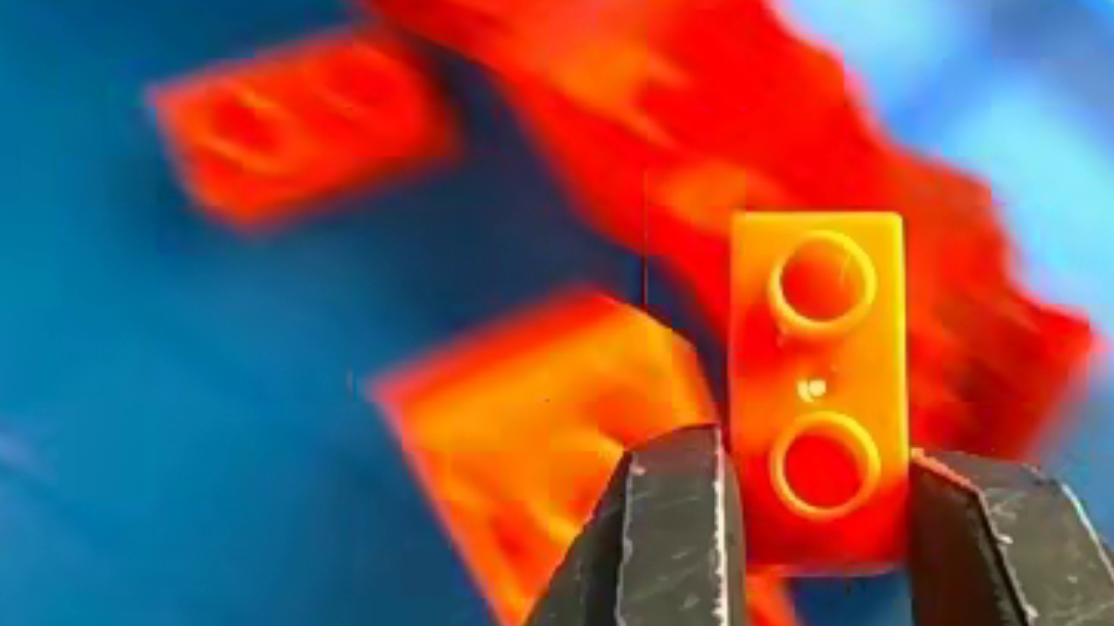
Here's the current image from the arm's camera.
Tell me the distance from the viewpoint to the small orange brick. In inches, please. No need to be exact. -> 4 inches
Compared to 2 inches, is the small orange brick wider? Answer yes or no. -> No
